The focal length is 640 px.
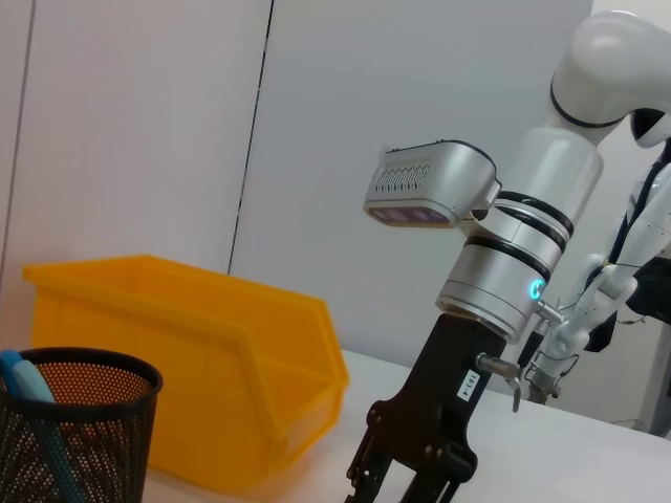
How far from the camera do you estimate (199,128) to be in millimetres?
756

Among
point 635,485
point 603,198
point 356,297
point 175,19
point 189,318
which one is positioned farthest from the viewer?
point 603,198

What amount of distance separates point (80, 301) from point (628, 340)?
253.2cm

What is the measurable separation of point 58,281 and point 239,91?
1.489 ft

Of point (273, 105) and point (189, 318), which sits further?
point (273, 105)

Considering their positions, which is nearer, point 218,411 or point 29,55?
point 218,411

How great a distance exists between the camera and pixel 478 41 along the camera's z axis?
2.584 ft

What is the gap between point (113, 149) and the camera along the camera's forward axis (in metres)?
0.61

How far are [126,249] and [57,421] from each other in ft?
1.30

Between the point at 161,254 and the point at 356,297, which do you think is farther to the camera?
the point at 356,297

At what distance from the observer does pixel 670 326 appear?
1.98 metres

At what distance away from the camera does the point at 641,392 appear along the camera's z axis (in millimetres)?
2564

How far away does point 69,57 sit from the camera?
21.19 inches

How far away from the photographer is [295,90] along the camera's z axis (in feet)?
2.84

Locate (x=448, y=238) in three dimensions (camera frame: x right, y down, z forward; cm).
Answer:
(15.2, -2.0, 81.5)

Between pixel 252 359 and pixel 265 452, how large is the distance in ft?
0.20

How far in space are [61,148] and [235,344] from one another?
0.26 meters

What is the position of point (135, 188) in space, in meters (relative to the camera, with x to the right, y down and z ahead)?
(-0.198, -0.068, 0.659)

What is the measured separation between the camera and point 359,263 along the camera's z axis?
2.796ft

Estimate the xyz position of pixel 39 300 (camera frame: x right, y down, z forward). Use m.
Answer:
(-0.206, 0.033, 0.460)

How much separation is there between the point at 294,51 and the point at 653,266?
1497 millimetres

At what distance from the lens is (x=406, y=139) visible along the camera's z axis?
0.82m

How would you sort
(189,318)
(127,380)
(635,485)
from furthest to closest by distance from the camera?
(635,485)
(189,318)
(127,380)
